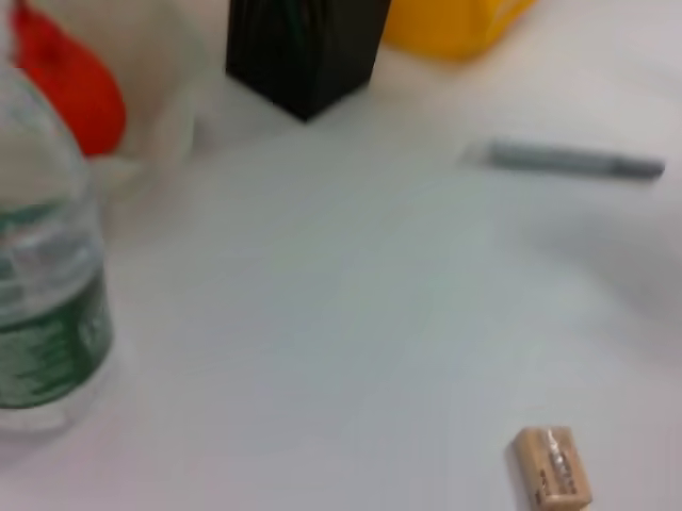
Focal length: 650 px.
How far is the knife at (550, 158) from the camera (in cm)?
41.9
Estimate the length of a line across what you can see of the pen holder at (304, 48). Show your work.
Actual size ≈ 9.7 cm
Edge pixels: (226, 61), (374, 61)
Apparent size = 374 − 226 = 148 px
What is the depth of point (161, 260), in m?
0.321
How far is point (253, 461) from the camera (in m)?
0.263
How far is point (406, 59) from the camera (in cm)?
48.0
